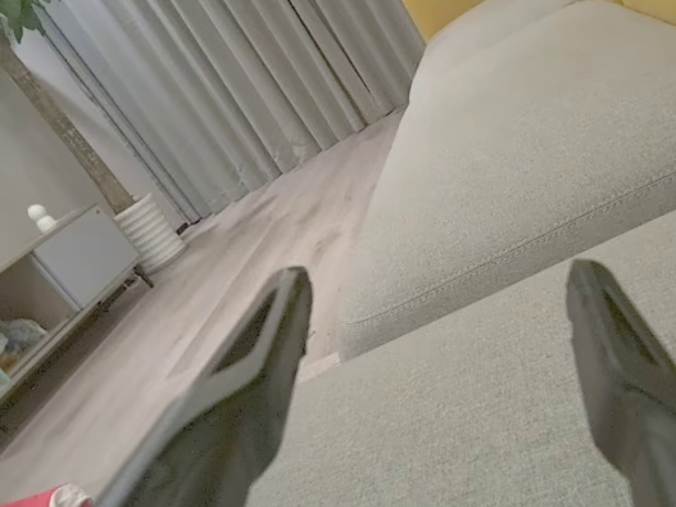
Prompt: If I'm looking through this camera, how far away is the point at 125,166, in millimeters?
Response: 4078

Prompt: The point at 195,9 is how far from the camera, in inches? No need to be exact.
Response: 147

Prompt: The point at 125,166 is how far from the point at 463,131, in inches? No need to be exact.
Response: 139

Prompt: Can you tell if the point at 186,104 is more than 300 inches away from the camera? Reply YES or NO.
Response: NO.

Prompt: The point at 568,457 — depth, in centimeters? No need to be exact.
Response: 27

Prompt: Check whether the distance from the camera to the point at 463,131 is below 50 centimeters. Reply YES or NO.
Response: NO.

